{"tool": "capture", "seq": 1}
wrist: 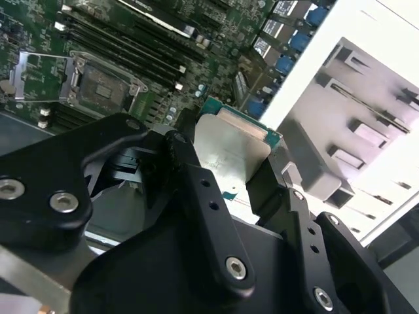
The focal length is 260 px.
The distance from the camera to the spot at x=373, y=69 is 33.5 cm.
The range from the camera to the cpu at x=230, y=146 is 13.7 cm.
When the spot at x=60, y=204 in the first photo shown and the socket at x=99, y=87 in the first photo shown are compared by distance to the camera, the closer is the spot at x=60, y=204 in the first photo shown.
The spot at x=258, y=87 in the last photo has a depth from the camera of 22.7 cm.
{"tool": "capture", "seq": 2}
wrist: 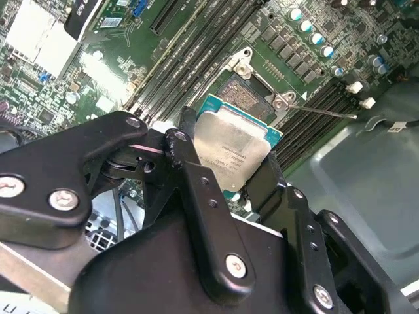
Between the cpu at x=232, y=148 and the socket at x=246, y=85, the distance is 10.9 cm.
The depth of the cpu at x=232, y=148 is 13.7 cm.
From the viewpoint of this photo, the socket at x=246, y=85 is 22.7 cm away.
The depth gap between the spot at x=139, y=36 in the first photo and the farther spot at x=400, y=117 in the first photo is 5.4 cm.
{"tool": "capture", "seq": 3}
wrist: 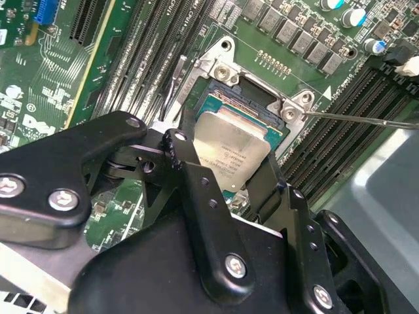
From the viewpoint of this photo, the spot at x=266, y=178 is 13.5 cm away.
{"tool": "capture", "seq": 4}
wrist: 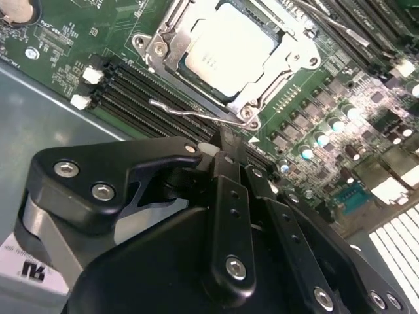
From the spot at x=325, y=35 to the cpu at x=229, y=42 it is 6.0 cm.
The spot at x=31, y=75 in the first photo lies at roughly 33.5 cm from the camera.
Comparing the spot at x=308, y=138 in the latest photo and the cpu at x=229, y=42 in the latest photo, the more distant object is the spot at x=308, y=138 in the latest photo.
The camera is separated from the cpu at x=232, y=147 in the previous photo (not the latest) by 13.7 cm.
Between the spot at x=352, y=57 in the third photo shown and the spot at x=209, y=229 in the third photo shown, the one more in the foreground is the spot at x=209, y=229 in the third photo shown.
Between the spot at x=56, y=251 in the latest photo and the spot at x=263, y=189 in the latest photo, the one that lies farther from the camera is the spot at x=263, y=189 in the latest photo.
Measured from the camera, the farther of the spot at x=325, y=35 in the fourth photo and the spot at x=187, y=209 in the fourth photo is the spot at x=325, y=35 in the fourth photo.
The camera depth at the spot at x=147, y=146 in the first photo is 10.5 cm.
